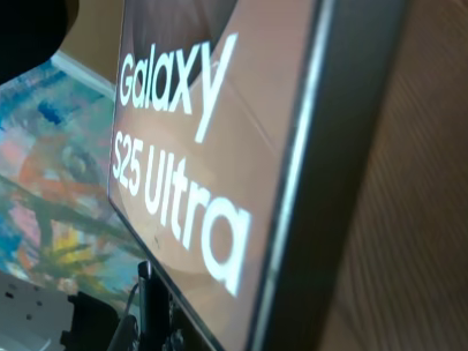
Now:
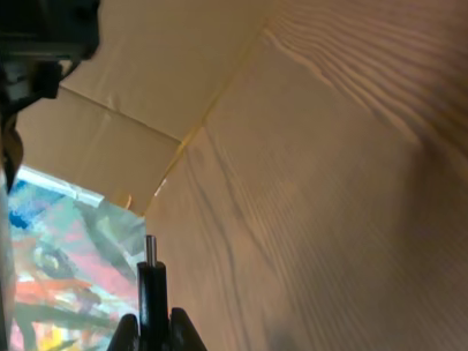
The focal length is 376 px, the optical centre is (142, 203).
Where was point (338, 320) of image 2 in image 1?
[393, 273]
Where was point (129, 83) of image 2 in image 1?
out of view
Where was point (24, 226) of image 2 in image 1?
[57, 122]
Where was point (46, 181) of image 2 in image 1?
[86, 77]
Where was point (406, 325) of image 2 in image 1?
out of view
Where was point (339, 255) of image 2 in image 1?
[413, 205]
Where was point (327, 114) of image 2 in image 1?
[442, 40]
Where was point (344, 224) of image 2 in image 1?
[429, 171]
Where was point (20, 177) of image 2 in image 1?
[59, 65]
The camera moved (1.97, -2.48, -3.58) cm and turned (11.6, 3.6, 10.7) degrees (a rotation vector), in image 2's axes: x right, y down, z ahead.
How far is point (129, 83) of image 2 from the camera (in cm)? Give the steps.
In image 1: out of view, so can't triangulate
Depth by eye: about 74.9 cm
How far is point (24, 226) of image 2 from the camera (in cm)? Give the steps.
In image 1: (57, 122)
Lens distortion: small
Corrected for the turn = (57, 122) rotated by (-11.6, -3.6, -10.7) degrees = (27, 217)
Disparity in y = 217 - 226 = -9 px, too small to triangulate
Depth by eye: about 96.2 cm
